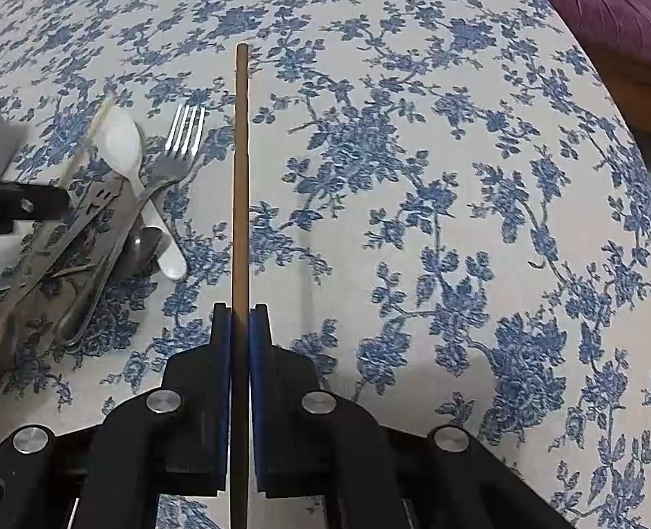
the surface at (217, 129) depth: 11.2 inches
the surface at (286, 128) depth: 11.1 inches
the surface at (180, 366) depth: 3.7 inches
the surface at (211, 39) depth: 13.7 inches
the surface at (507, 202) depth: 9.9 inches
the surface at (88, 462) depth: 2.3 inches
